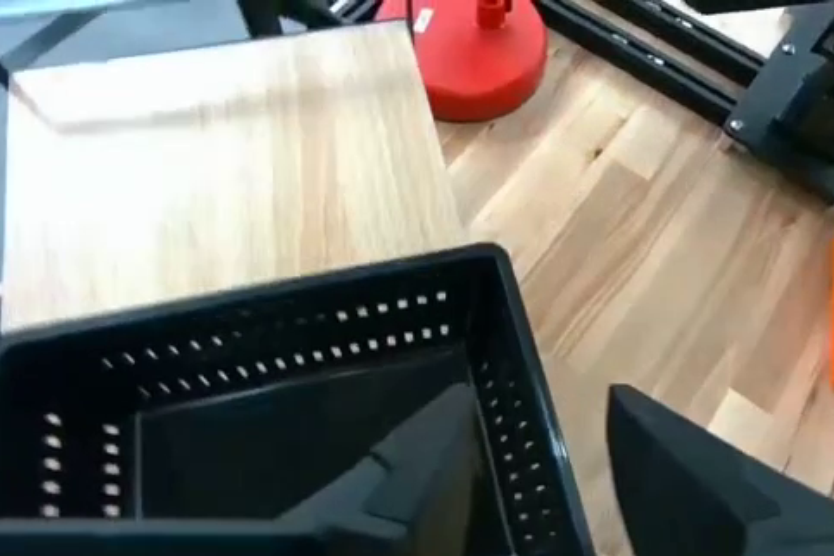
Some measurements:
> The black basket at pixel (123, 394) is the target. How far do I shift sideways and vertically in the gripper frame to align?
left 142 millimeters; down 37 millimeters
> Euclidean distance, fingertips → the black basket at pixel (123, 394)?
about 165 millimeters
